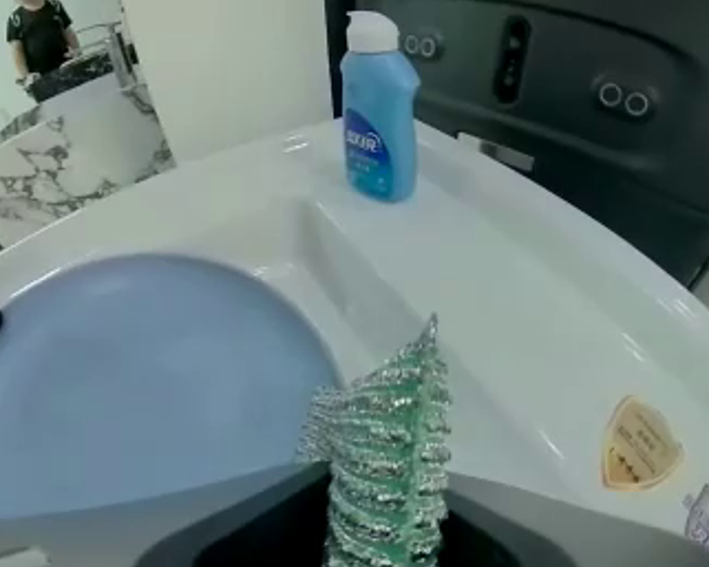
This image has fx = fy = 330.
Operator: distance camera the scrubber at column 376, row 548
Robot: 2.6in
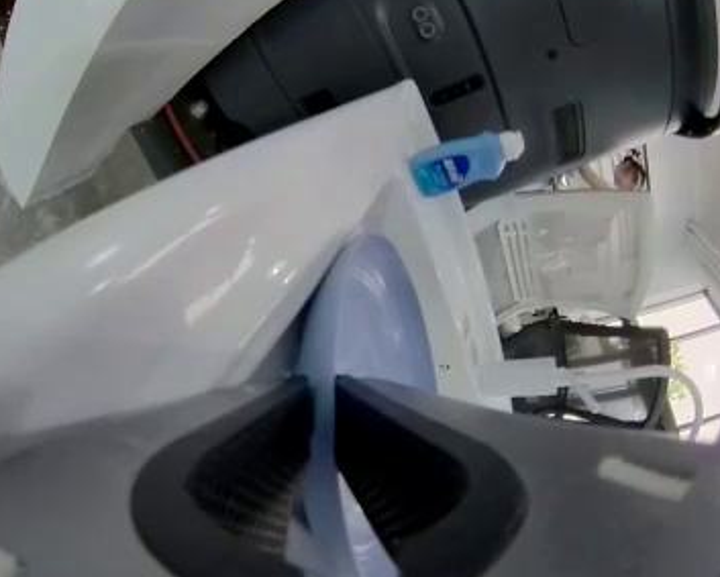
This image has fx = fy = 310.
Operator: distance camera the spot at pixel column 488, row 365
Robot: 18.8in
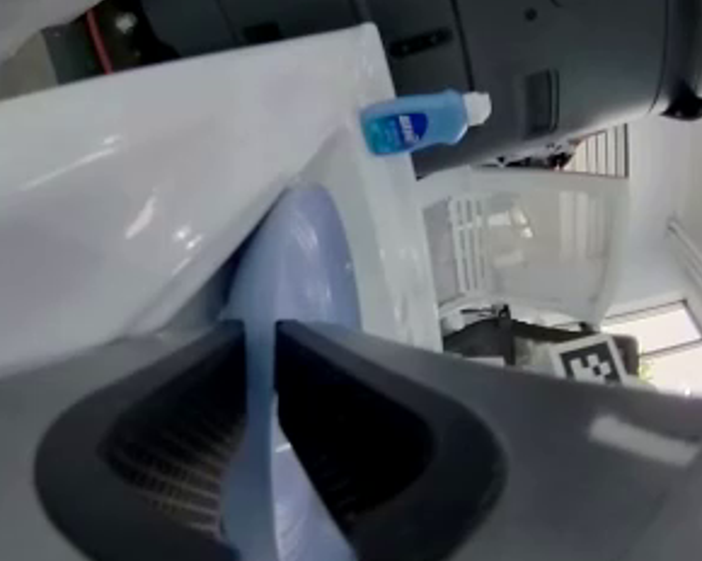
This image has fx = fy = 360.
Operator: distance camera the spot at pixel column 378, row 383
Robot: 3.2in
